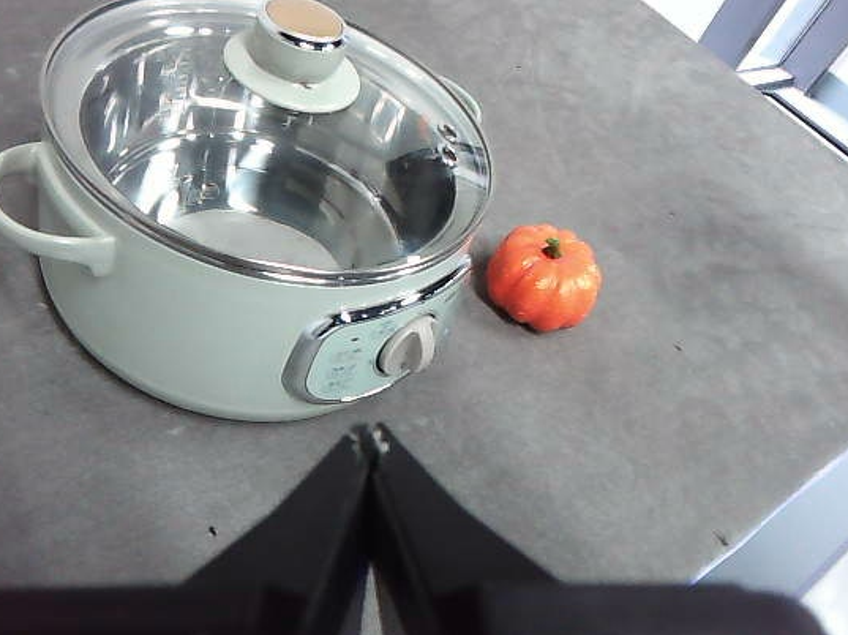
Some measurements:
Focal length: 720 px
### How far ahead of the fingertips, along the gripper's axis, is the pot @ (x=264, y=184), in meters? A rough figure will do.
Close to 0.40 m.

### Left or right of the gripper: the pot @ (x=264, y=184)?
Left, as far as I can tell.

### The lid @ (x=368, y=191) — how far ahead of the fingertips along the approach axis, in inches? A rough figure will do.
15 in ahead.

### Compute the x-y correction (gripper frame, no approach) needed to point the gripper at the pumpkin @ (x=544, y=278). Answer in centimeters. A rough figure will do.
You'd move 12 cm to the right and 9 cm down.

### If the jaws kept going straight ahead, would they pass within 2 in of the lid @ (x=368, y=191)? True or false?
true

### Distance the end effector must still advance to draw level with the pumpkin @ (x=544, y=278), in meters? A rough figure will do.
Approximately 0.37 m.

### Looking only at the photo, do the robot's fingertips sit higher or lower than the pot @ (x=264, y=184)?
The robot's fingertips are lower in the photo.

